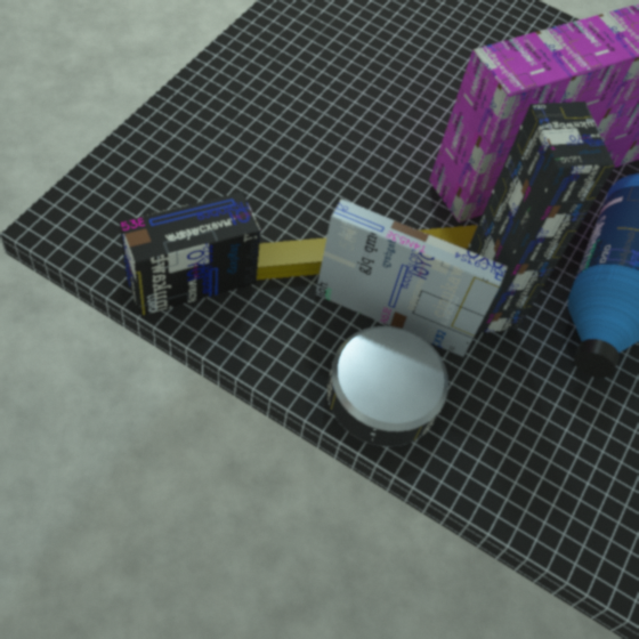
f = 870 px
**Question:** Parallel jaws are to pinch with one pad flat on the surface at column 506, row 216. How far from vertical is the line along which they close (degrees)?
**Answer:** 90

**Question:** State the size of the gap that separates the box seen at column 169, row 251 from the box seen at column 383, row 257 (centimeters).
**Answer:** 4.8

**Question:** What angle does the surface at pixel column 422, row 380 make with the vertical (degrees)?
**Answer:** 90

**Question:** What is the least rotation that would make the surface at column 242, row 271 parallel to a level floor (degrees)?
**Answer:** 90

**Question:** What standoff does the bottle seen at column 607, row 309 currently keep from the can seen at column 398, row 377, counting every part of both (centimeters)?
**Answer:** 10.0

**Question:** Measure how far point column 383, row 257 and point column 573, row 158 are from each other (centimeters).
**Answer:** 15.0

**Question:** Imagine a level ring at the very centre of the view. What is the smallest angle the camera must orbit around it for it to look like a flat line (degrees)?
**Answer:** 58

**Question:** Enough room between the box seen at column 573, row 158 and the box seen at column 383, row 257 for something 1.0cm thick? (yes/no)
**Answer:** No

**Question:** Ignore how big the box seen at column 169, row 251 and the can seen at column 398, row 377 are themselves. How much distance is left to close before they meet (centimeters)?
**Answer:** 9.3

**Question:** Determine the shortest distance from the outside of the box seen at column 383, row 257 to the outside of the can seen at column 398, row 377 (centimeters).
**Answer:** 1.7

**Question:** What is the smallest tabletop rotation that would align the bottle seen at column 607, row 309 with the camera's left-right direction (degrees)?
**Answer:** 65

